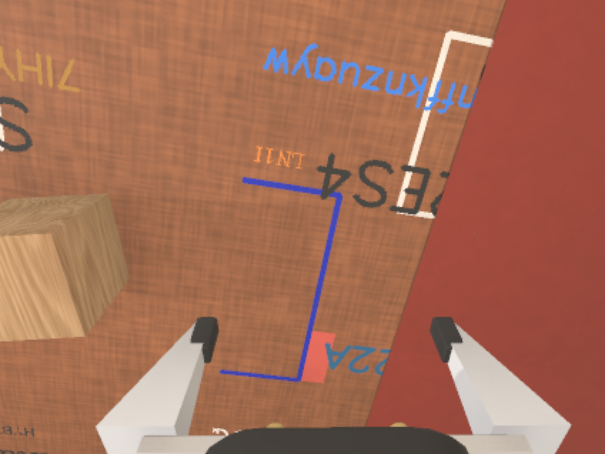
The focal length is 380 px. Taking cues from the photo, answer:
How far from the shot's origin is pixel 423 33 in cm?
18.2

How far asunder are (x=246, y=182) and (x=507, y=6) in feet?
3.20

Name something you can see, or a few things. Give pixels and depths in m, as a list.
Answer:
- block (33, 267): 0.165 m

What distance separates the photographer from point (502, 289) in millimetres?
1188

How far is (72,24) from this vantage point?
0.577 ft

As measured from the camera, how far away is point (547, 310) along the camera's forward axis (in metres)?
1.23

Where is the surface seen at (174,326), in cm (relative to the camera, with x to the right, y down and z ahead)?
(-8.3, 6.4, 24.5)

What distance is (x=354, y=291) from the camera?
239 millimetres

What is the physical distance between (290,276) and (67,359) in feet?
0.53

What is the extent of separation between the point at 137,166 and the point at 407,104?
14.7cm

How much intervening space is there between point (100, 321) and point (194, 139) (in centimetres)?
13.6

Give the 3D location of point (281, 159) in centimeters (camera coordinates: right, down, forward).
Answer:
(-1.1, -3.7, 20.4)

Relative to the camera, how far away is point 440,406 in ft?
4.53

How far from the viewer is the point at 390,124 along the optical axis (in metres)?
0.20

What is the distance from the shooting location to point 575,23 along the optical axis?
89.4cm
